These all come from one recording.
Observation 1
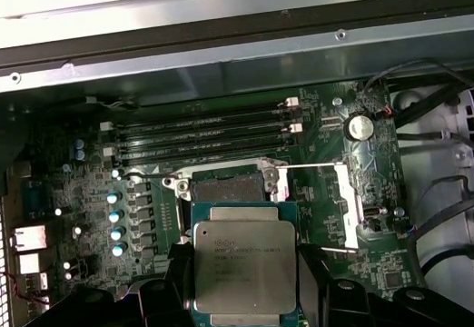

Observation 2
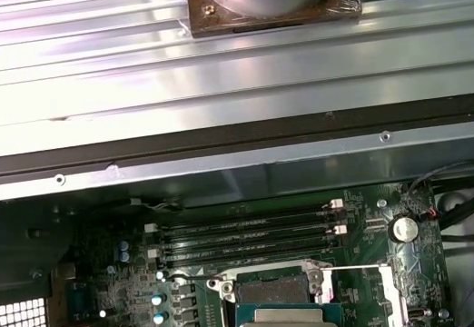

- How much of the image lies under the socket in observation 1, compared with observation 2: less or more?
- more
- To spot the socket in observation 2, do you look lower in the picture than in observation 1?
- yes
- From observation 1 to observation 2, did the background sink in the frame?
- yes
